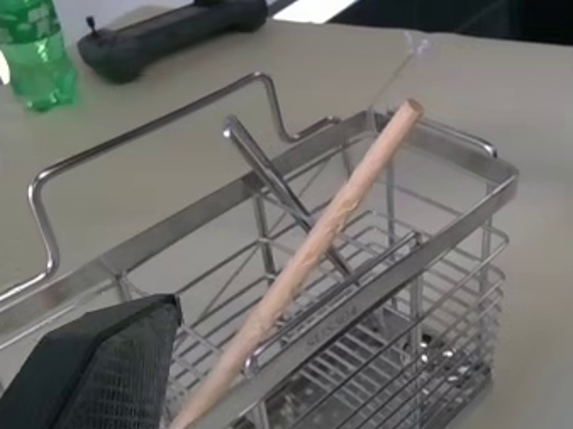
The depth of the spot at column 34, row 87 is 68.1 cm.
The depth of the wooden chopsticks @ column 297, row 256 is 16.6 cm.
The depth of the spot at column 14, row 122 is 68.2 cm.
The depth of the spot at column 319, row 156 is 27.9 cm.
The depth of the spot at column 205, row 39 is 80.0 cm.
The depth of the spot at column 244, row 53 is 77.1 cm.
